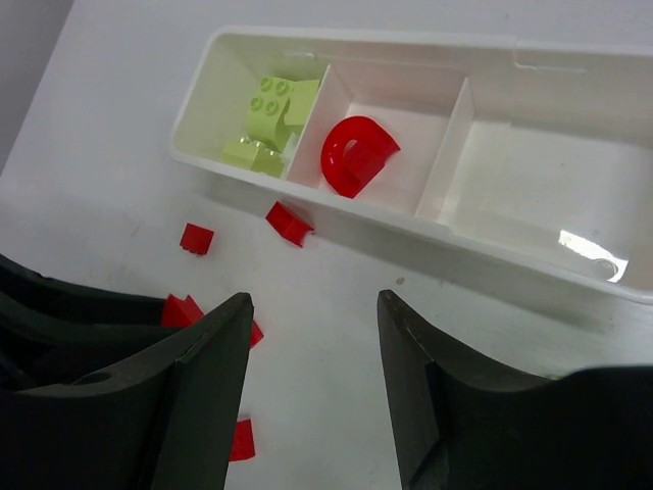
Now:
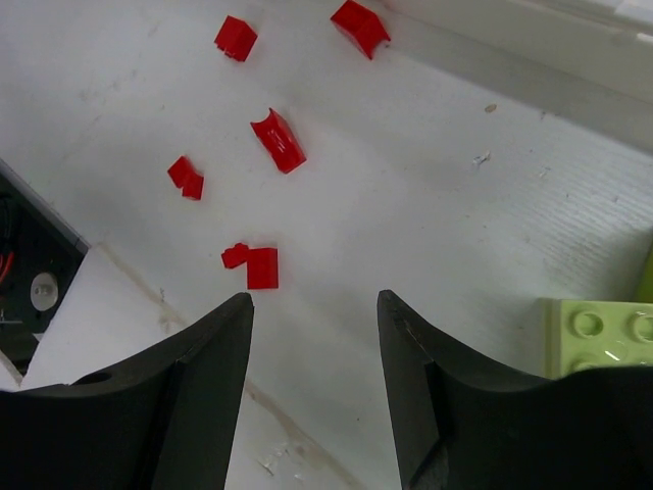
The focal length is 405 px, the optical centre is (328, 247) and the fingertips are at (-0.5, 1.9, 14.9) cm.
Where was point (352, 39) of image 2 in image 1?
[284, 233]
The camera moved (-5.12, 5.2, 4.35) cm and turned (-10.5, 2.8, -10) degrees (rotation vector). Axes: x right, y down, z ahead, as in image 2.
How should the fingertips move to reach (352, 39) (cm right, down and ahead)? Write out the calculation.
Match in image 1: (284, 233)
Lens distortion: small
Corrected for the turn = (284, 233) rotated by (10.5, -2.8, 10) degrees = (272, 148)
Shift in y = 148 - 39 = 109 px
Pixels from centre = 148 - 247 = -99 px
Depth = (focal length × move down - pixels from centre × move ahead) / shift = (405 × 5.2 - (-99) × 4.35) / 109 = (2106 - (-430.65)) / 109 = 2536.65 / 109 = 23.3 cm
Right of the camera = (x - centre x) × depth / focal length = (352 - 328) × 23.3 / 405 = 1.4 cm
Down from the camera = (y - centre y) × depth / focal length = (39 - 247) × 23.3 / 405 = -12.0 cm
From the fingertips = (right, down, depth) - fingertips = (1.4, -12.0, 23.3) - (-0.5, 1.9, 14.9) = (1.9, -13.9, 8.4) cm
Would the fingertips close on that exact spot? no
